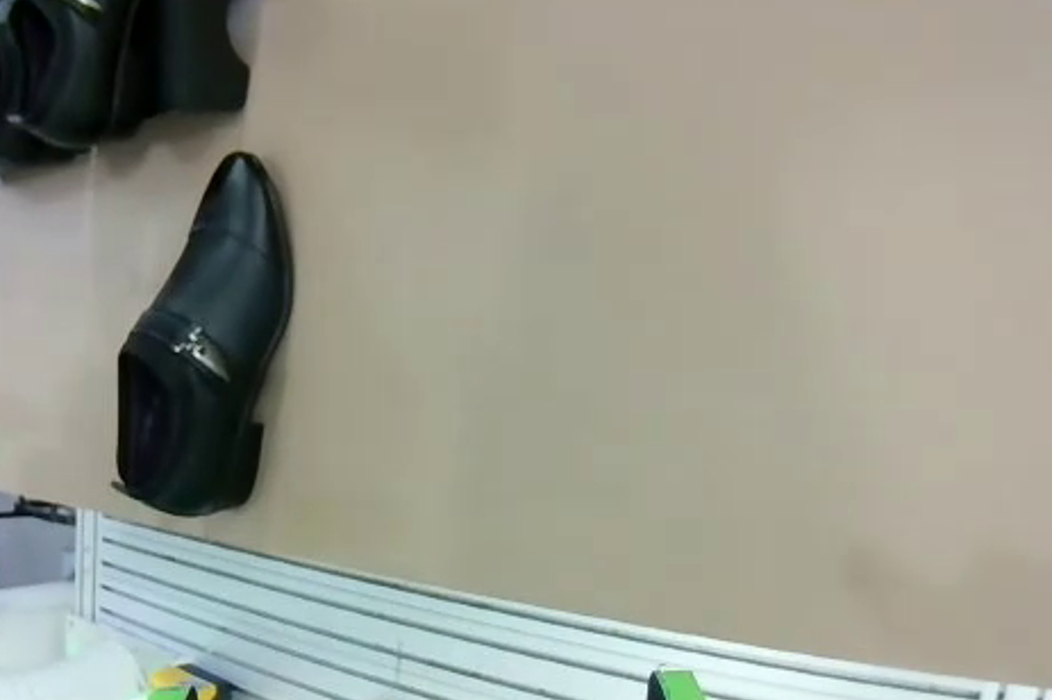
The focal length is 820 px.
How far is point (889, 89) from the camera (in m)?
0.350
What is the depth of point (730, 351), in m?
0.413
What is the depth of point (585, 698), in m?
0.611
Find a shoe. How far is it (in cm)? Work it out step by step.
Position in the image: (196, 355)
Edge pixels: (140, 319), (276, 347)
Size in the image = √((276 - 140)² + (347 - 319)²) = 139 px
True size ≈ 10.1 cm
Distance = focal length × true size / size in the image = 820 × 10.1 / 139 = 59.6 cm
